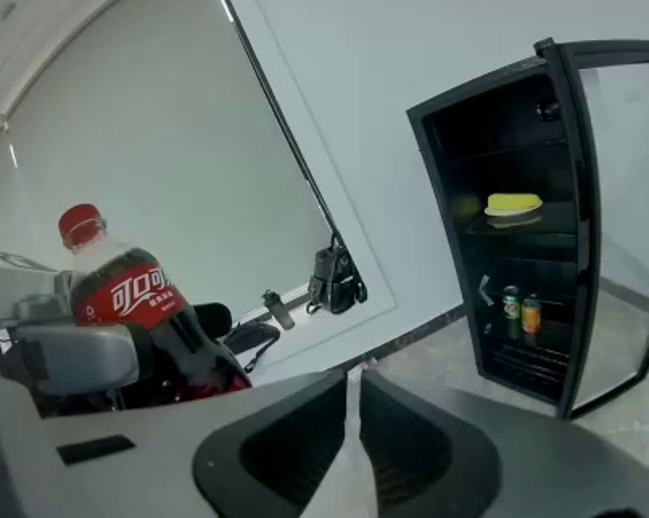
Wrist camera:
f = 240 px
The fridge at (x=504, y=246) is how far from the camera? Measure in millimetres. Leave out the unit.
752
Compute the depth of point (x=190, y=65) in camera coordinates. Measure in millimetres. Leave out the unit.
1023
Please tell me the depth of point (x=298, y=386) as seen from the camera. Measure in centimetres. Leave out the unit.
8.2
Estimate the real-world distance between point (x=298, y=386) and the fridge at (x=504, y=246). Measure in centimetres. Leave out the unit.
95.3
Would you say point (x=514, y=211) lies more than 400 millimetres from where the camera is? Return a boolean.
true
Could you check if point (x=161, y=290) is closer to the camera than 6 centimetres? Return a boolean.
false
